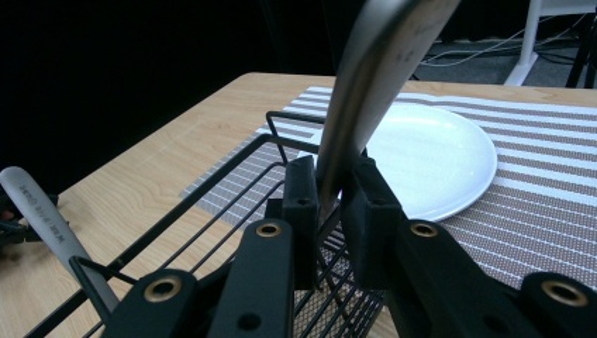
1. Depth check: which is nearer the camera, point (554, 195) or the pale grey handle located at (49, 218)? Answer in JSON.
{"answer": "pale grey handle located at (49, 218)"}
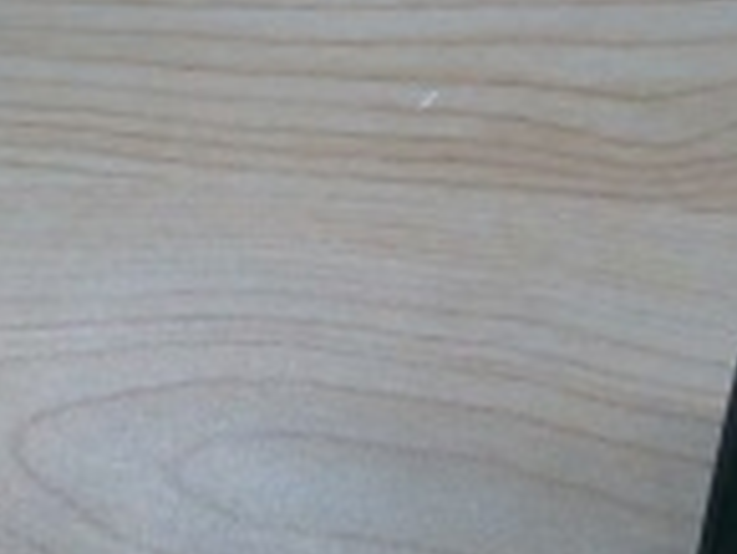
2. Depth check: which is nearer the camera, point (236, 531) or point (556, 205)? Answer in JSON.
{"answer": "point (236, 531)"}
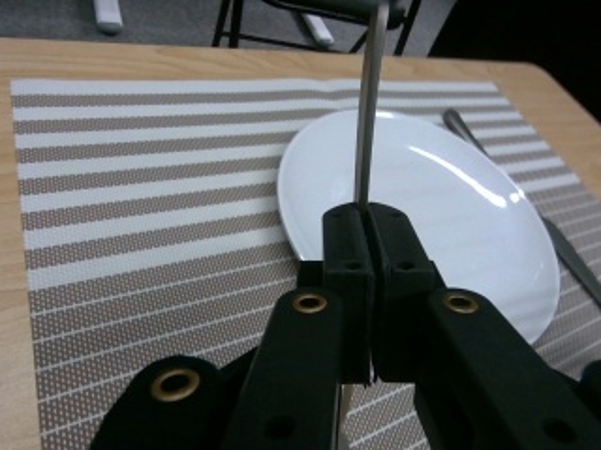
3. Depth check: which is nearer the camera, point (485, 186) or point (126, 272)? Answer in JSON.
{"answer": "point (126, 272)"}
